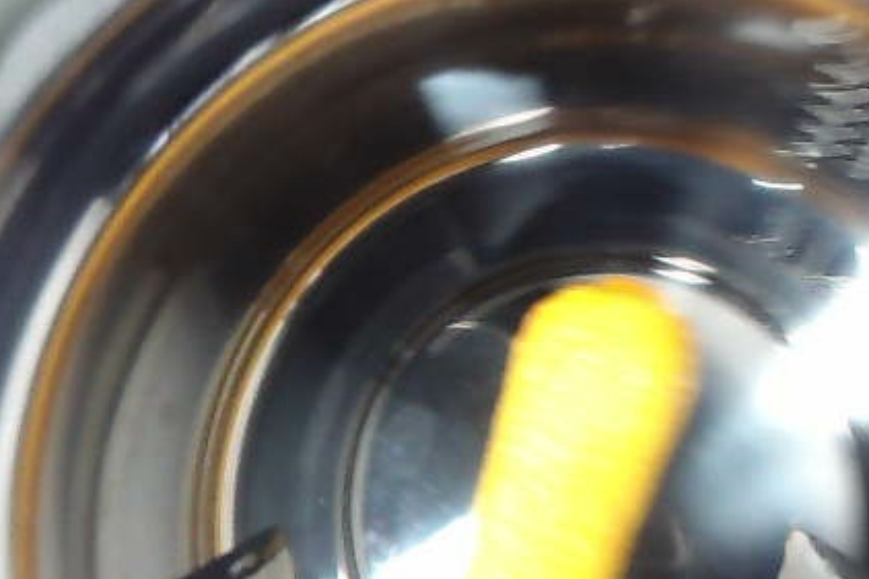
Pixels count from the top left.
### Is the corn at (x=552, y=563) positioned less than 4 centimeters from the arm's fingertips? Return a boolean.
false

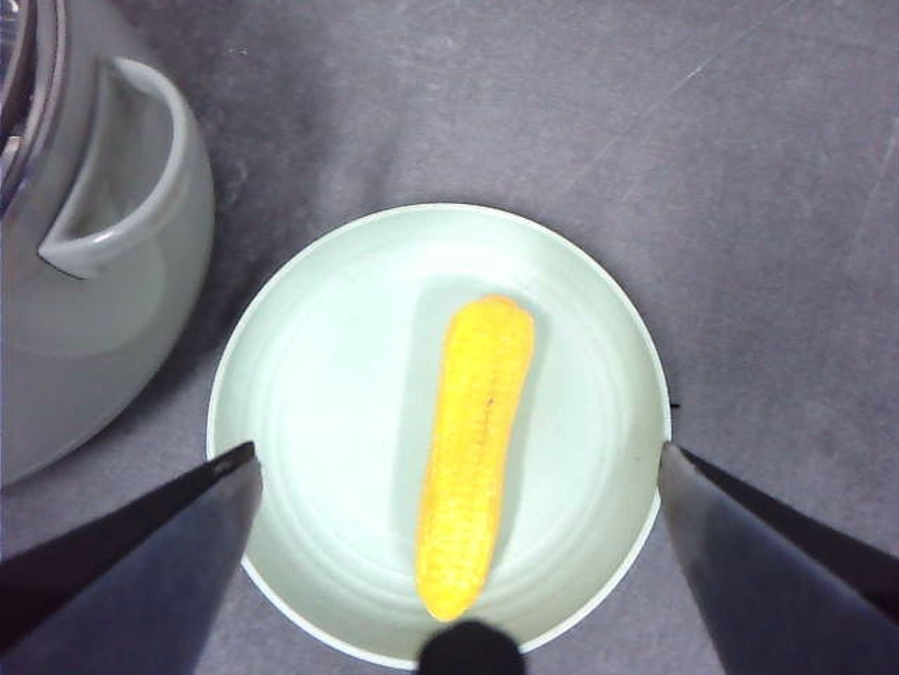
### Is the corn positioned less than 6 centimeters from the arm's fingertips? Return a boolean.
false

